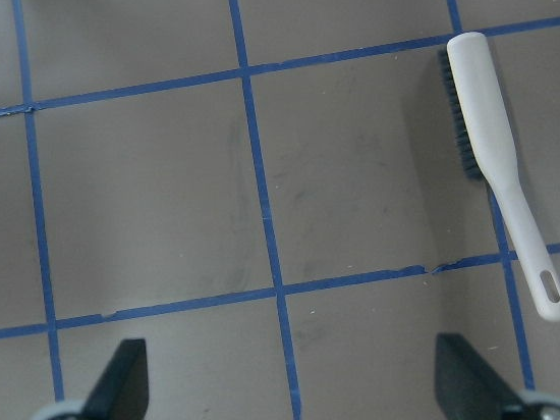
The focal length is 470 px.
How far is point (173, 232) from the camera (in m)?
0.506
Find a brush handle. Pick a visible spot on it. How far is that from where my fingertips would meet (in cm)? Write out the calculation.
Where the fingertips would meet: pixel (289, 349), depth: about 16.0 cm
Brush handle: pixel (544, 284), depth: about 41.6 cm
Ahead = object depth - fingertip depth = 41.6 - 16.0 = 25.6 cm
Right of the fingertips: about 24.4 cm
Down from the fingertips: about 4.0 cm
Total distance = sqrt(ahead^2 + right^2 + down^2) = sqrt(25.6^2 + 24.4^2 + 4.0^2) = 35.6 cm
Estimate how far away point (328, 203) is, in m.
0.503
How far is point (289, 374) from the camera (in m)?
0.490
